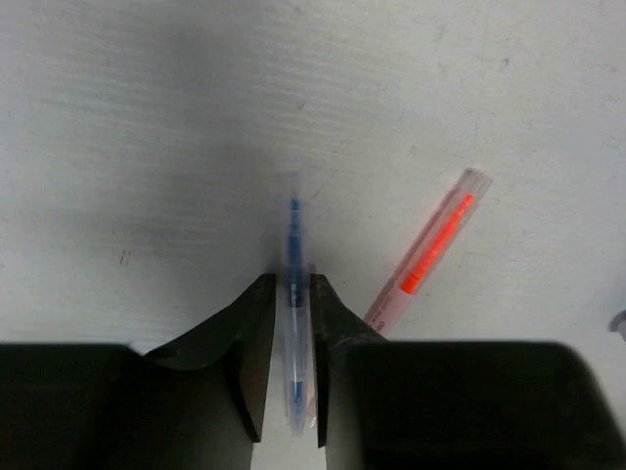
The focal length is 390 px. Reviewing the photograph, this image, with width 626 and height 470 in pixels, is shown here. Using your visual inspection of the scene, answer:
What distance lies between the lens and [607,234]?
17.2 cm

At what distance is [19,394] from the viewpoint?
0.103 ft

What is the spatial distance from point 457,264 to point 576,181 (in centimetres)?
5.6

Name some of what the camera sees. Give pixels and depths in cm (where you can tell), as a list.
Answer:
- red pen (430, 249): 15.7 cm
- clear blue-ink pen (292, 230)

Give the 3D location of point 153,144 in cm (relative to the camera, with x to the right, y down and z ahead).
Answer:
(-4.5, -2.8, 11.2)

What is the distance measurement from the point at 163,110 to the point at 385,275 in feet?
0.340

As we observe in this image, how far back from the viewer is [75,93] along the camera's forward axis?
101mm

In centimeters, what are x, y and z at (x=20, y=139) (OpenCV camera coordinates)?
(-7.9, -2.7, 10.5)

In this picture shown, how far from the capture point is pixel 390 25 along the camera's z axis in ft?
0.347

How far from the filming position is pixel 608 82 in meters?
0.129

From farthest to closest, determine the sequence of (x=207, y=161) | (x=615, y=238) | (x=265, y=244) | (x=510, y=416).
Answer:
(x=615, y=238)
(x=265, y=244)
(x=207, y=161)
(x=510, y=416)

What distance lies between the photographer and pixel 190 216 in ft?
0.420

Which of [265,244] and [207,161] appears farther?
[265,244]

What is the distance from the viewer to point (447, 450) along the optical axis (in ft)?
0.094

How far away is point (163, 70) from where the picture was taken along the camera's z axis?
10.2 centimetres

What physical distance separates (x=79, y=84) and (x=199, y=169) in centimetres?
3.8

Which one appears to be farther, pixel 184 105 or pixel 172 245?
pixel 172 245

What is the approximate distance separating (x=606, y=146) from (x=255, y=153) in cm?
13.2
